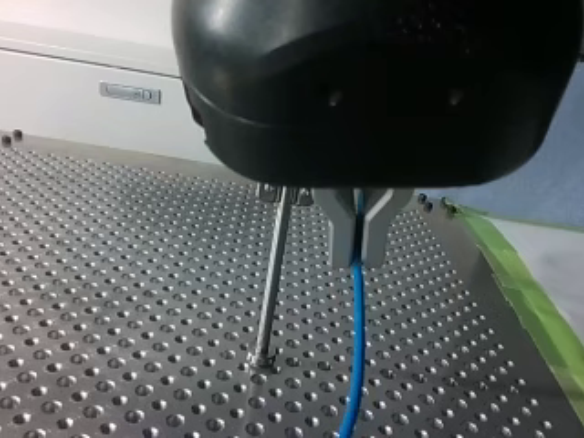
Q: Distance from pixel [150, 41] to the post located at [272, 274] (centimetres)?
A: 109.4
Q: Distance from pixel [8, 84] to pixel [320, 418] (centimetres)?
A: 107.1
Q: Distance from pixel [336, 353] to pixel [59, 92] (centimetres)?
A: 97.3
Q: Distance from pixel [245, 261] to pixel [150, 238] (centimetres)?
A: 8.5
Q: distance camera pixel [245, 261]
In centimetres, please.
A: 46.2
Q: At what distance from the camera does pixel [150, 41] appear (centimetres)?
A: 127.4
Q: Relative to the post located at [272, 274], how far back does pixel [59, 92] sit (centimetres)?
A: 81.3
